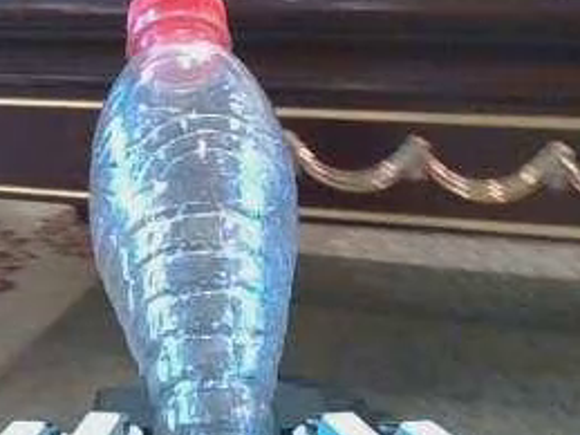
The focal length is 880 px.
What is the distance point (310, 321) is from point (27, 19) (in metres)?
0.67

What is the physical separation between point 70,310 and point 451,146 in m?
0.75

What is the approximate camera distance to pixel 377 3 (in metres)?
0.70

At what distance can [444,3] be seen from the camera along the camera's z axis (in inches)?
27.22

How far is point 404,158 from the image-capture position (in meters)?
0.77

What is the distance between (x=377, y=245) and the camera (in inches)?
61.25

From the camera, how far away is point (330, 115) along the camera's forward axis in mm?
768

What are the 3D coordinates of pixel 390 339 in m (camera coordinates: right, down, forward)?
(0.136, 0.169, 1.249)

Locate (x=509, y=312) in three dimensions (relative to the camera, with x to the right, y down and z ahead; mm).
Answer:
(313, 138, 1331)

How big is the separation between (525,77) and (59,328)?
793mm

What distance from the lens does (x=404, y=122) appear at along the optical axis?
2.484ft

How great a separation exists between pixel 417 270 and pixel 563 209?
0.72m

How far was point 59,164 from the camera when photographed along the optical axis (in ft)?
2.77

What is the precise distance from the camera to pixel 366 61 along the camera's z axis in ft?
2.43

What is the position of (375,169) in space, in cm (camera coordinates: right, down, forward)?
(7.1, -4.2, 77.7)

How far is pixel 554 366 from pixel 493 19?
0.63 meters

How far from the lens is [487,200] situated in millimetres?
766

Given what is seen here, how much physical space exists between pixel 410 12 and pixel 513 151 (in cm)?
14.6
